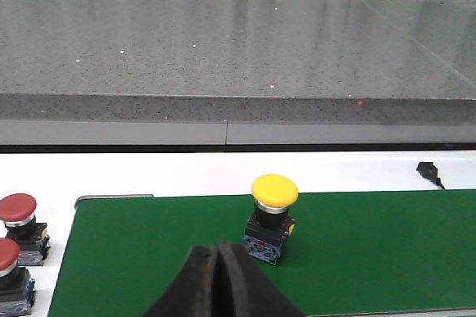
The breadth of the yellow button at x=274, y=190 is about 1.4 in.
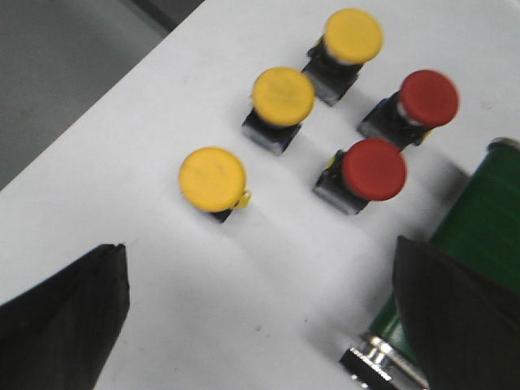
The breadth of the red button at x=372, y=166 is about 1.5 in.
